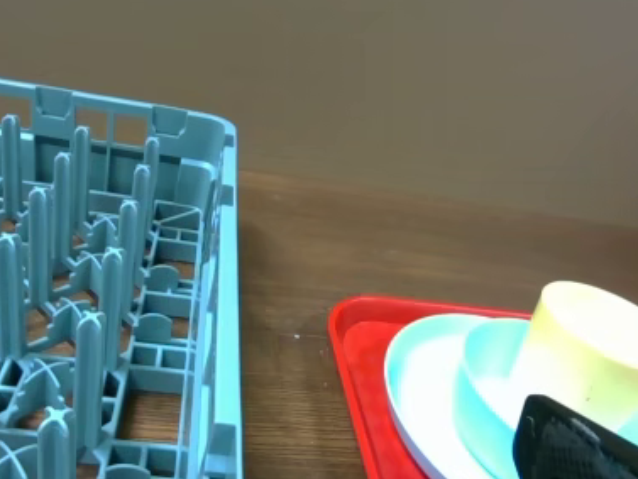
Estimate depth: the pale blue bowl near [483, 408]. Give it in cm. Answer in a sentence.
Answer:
From the viewpoint of this photo, the pale blue bowl near [483, 408] is 31.5 centimetres away.
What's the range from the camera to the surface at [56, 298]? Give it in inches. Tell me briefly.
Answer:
The depth of the surface at [56, 298] is 13.6 inches.
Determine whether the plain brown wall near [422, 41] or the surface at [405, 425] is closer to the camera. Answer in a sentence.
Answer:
Between the surface at [405, 425] and the plain brown wall near [422, 41], the nearer to the camera turns out to be the surface at [405, 425].
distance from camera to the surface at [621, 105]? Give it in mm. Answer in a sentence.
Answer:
The surface at [621, 105] appears at a camera distance of 652 millimetres.
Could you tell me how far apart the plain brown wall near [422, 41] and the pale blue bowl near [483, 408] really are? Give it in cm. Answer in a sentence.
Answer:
The distance from the plain brown wall near [422, 41] to the pale blue bowl near [483, 408] is 39.5 centimetres.
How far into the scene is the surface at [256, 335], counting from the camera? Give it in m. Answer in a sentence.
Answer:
The estimated depth of the surface at [256, 335] from the camera is 0.384 metres.
